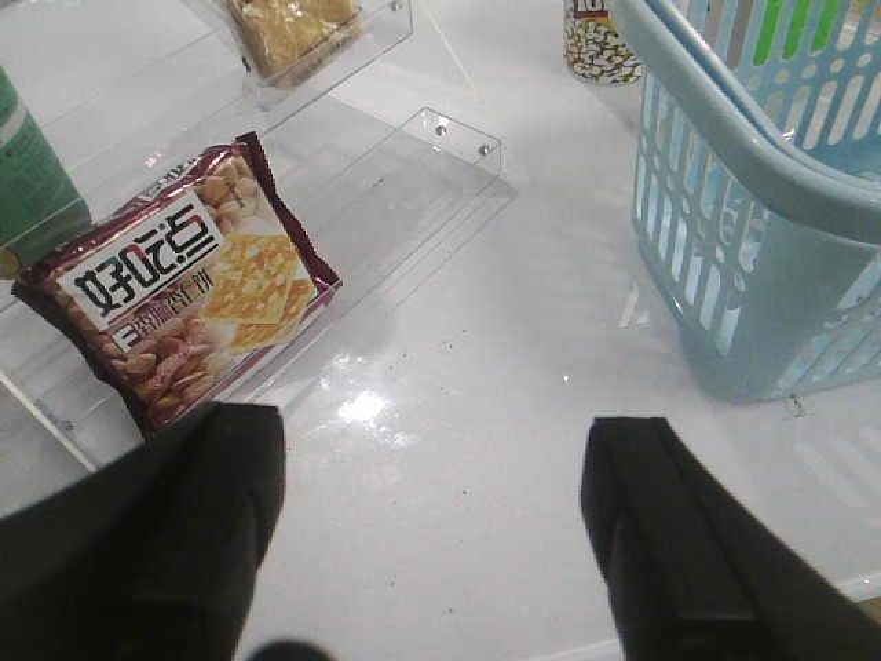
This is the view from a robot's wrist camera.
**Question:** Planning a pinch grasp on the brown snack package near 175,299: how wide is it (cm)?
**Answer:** 13.7cm

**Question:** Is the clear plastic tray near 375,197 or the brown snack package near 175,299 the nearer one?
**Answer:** the brown snack package

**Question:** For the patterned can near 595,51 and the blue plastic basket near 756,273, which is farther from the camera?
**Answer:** the patterned can

